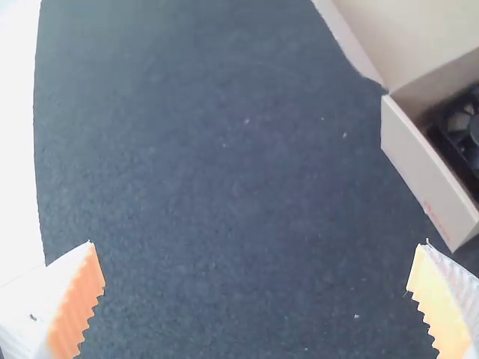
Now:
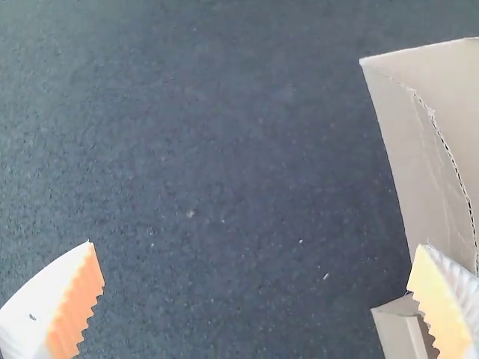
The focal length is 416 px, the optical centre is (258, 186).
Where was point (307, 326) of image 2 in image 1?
[341, 169]
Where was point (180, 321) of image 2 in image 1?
[251, 187]
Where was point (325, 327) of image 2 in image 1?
[353, 167]
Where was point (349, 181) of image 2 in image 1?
[345, 80]
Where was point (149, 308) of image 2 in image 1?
[227, 185]
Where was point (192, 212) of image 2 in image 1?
[248, 120]
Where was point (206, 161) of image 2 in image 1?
[251, 91]
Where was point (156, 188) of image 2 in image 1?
[221, 113]
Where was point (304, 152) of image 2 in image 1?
[312, 71]
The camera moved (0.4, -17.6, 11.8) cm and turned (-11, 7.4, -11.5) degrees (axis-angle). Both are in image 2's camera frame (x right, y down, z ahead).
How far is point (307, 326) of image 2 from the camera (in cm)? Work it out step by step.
In image 1: (341, 169)
Lens distortion: too large to triangulate
Depth by eye ≈ 26.9 cm
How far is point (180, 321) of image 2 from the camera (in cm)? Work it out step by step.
In image 1: (251, 187)
Lens distortion: too large to triangulate
Depth by eye ≈ 27.3 cm
